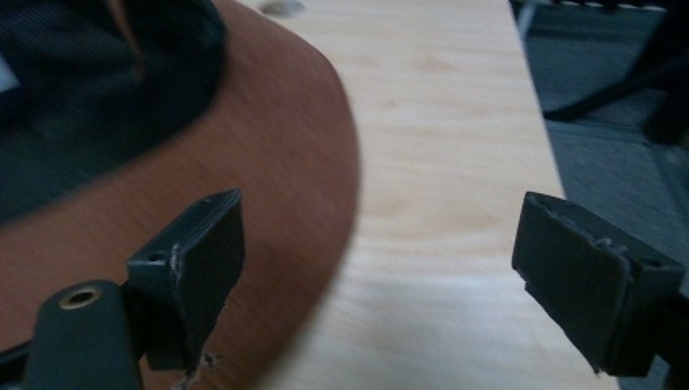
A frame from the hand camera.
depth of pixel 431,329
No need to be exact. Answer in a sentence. The depth is 6 in.
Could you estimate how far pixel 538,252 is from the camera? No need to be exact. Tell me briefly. About 3 in.
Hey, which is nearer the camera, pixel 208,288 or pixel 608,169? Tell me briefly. pixel 208,288
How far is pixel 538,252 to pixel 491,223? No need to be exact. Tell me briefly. Approximately 5 in.
